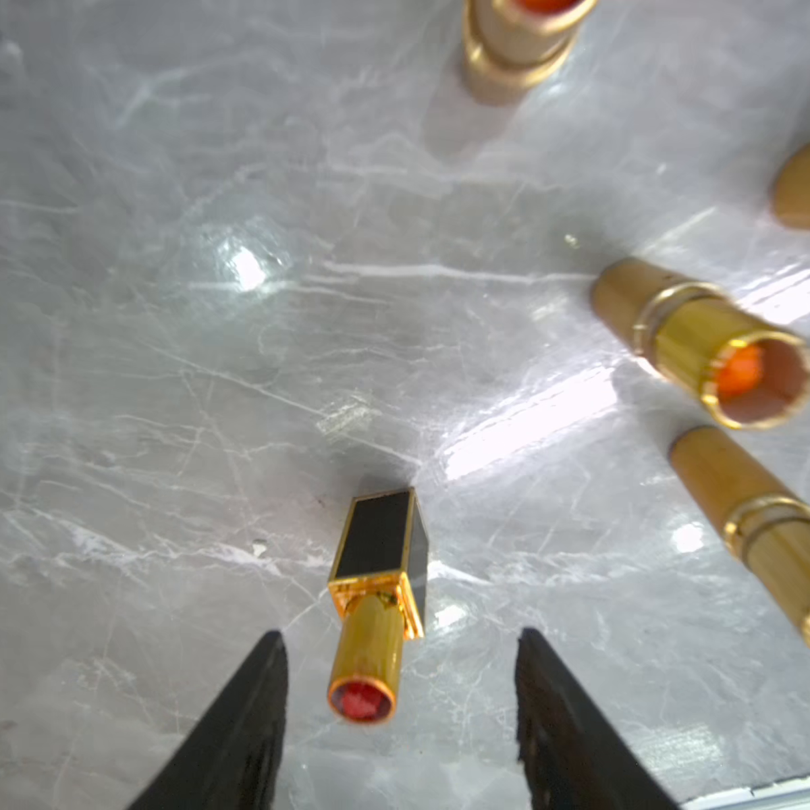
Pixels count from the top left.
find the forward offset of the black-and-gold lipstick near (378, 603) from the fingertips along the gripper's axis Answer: About 22 millimeters.
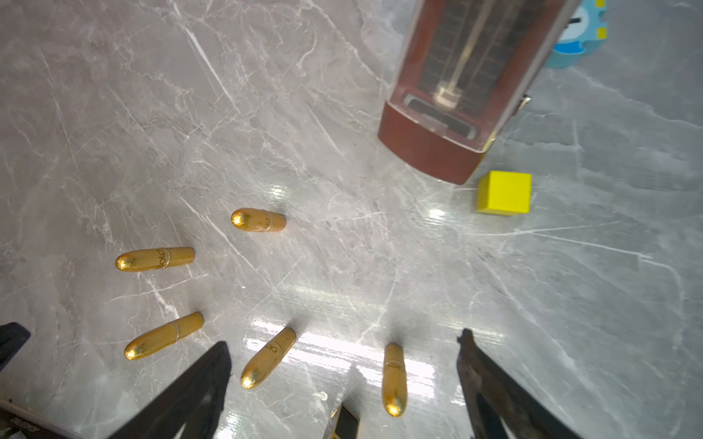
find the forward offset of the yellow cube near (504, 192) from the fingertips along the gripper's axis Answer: About 118 millimeters.
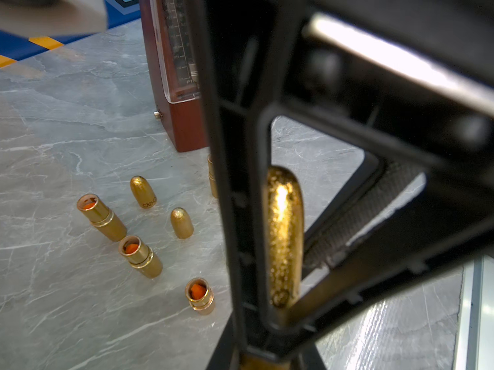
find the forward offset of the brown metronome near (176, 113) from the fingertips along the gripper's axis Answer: About 213 millimeters.
